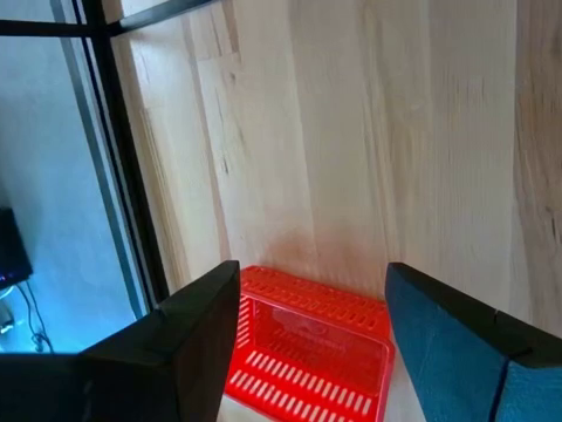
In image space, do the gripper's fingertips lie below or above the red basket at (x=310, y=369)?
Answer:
above
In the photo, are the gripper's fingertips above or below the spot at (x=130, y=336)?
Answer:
above
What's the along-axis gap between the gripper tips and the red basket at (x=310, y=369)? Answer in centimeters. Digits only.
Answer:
17.6
